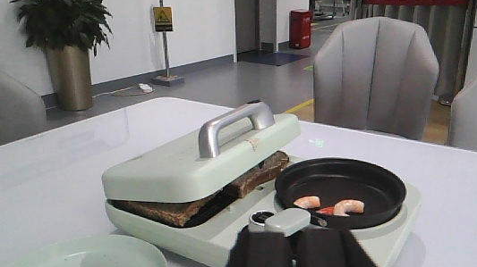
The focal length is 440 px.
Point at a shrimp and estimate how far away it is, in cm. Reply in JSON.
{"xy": [344, 206], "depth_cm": 53.1}
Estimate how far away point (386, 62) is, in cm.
180.7
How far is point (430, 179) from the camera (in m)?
0.761
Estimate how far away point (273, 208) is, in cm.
53.3
